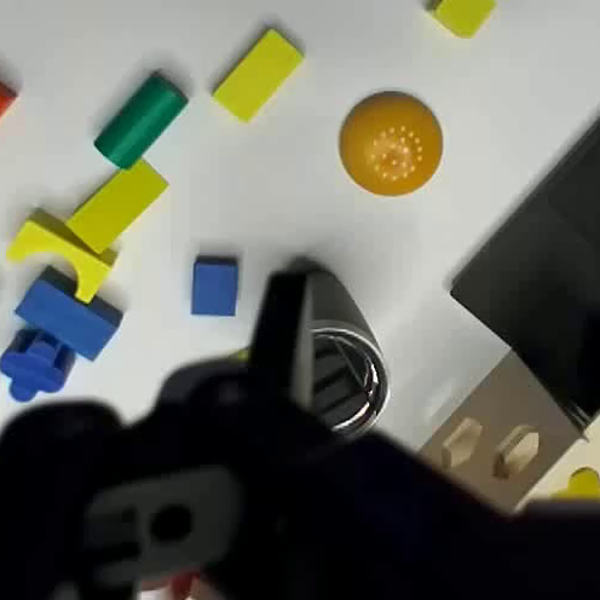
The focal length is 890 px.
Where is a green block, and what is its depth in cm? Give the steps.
Location: (156, 104)
Endpoints: (109, 158), (173, 84)
Size in pixels = √((173 − 109)² + (158 − 84)²) = 98 px
Actual size ≈ 6.3 cm
Depth = focal length × actual size ÷ size in pixels = 890 × 6.3 ÷ 98 = 57.2 cm
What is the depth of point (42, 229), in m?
0.567
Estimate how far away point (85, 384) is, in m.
0.623
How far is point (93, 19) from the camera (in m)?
0.573
